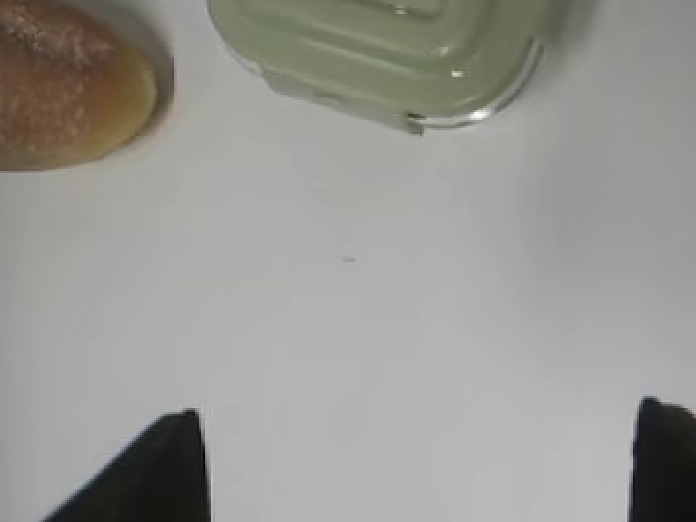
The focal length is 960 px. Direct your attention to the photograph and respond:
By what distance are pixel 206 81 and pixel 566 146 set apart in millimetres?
131

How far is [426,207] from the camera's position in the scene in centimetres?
31.4

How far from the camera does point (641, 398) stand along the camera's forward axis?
28.5cm

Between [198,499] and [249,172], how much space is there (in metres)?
0.232

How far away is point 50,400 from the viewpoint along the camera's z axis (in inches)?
14.34

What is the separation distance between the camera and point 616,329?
289 millimetres

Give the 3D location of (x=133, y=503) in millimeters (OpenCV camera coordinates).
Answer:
(-20, 23, 95)

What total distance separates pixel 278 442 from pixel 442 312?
0.073m

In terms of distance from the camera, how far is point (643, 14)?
292mm

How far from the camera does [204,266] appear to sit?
344mm

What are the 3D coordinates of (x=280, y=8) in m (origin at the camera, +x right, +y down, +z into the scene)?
(-0.018, -0.070, 0.271)

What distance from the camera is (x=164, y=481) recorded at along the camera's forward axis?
102 millimetres

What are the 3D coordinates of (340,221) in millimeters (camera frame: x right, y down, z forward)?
(-3, -13, 325)

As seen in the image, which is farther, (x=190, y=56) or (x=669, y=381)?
(x=190, y=56)

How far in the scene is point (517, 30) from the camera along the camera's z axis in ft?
0.820

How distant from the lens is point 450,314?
1.015 ft

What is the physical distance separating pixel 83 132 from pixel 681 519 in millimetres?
265

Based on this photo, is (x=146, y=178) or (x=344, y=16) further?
(x=146, y=178)

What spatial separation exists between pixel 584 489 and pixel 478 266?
0.251ft

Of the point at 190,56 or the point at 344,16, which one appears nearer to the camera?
the point at 344,16

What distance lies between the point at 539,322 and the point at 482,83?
84mm
